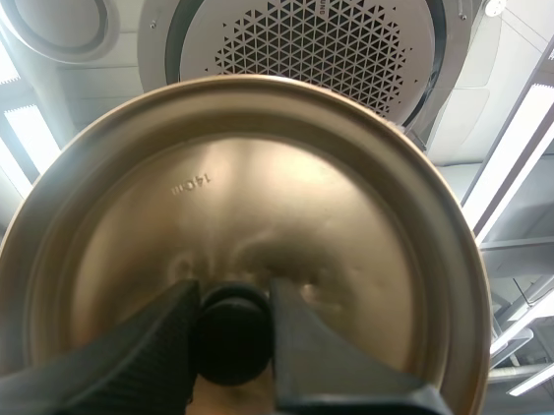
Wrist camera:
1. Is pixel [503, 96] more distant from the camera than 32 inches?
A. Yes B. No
A. Yes
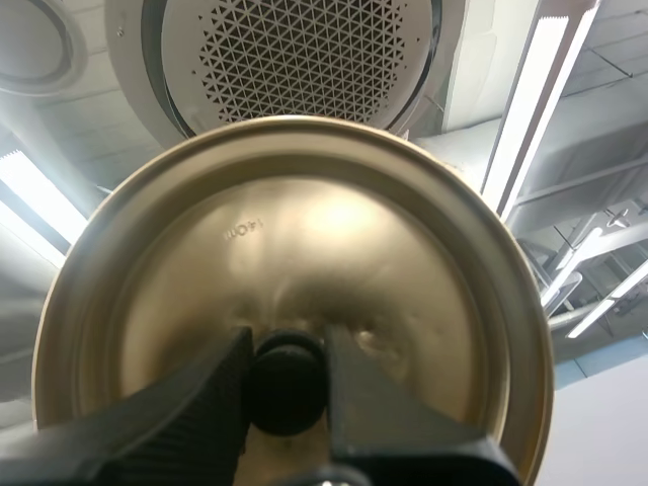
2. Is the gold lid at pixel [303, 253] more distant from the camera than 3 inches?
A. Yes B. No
A. Yes
